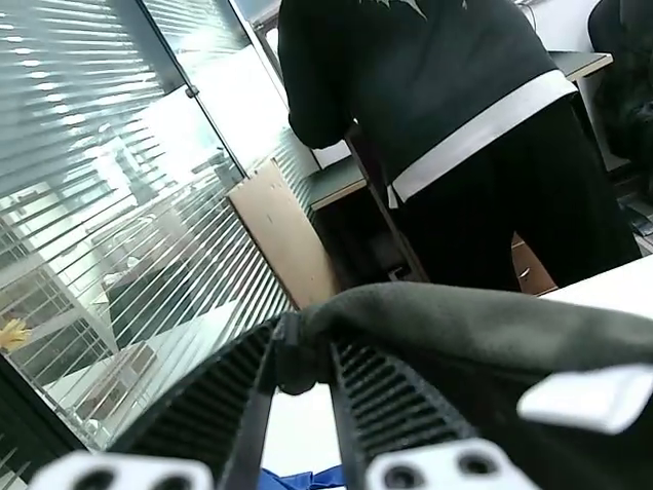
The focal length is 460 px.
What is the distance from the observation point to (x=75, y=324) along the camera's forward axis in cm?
69.5

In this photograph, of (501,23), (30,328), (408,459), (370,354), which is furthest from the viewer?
(501,23)

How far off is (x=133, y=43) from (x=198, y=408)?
1205 mm

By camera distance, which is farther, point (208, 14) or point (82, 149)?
point (208, 14)

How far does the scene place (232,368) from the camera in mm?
103

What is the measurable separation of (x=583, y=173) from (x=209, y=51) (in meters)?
1.144

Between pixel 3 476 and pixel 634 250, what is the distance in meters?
1.023

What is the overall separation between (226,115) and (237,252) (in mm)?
474

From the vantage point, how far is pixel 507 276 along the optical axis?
3.251ft

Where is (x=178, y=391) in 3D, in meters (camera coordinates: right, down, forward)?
(-0.030, 0.029, 0.093)

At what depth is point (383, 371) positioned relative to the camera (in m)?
0.101

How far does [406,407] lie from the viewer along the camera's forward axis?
0.295ft

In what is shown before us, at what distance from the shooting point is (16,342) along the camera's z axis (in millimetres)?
603

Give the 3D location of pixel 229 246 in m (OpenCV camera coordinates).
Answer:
(-0.243, 0.003, 1.159)

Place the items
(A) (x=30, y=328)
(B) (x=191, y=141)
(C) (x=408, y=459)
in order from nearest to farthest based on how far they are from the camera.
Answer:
(C) (x=408, y=459) < (A) (x=30, y=328) < (B) (x=191, y=141)

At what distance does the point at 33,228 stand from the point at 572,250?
0.922 metres

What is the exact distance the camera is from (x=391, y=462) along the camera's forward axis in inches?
2.87

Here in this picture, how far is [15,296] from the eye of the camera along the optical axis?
24.67 inches

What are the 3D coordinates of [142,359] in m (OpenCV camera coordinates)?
(-0.310, 0.192, 0.785)

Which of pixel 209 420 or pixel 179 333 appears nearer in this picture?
pixel 209 420

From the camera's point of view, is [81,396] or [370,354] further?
[81,396]

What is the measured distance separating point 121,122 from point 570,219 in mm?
900

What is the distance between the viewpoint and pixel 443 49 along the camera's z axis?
76.8 cm
